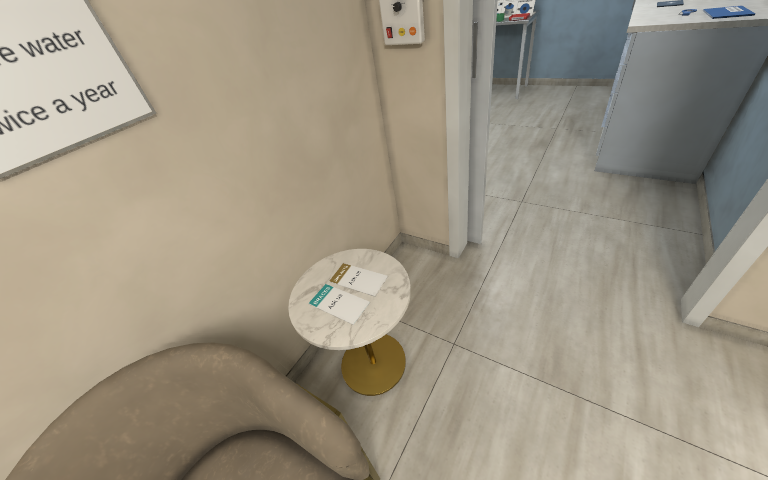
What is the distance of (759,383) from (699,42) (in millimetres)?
1657

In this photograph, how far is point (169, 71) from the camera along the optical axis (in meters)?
0.772

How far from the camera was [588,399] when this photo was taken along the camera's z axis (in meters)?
1.245

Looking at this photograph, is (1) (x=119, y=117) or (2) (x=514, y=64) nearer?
(1) (x=119, y=117)

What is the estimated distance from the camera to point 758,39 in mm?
1579

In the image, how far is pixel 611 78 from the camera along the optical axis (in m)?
3.404

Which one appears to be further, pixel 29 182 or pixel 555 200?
pixel 555 200

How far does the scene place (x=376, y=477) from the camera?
1110mm

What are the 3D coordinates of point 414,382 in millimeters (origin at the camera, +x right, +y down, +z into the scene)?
(132, 616, 1396)

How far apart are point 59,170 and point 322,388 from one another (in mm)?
1185

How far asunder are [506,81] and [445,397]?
3.873 m

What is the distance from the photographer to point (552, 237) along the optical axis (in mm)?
1916

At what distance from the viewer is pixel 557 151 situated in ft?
8.618

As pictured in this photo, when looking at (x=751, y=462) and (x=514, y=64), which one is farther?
(x=514, y=64)

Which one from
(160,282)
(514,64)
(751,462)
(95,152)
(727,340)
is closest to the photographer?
(95,152)

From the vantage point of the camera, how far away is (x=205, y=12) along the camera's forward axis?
2.645 feet

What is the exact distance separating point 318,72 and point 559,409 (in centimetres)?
154.6

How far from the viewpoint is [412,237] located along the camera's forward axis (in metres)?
2.005

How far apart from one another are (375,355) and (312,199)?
0.770 m

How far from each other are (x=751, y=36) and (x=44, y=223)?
282.8cm

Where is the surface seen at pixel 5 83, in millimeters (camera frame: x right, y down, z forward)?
(-659, -273, 562)

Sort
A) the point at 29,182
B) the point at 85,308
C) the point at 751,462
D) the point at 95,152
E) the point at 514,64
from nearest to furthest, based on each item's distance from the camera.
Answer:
the point at 29,182, the point at 95,152, the point at 85,308, the point at 751,462, the point at 514,64

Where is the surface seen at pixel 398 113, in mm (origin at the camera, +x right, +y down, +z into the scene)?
(68, -591, 1509)
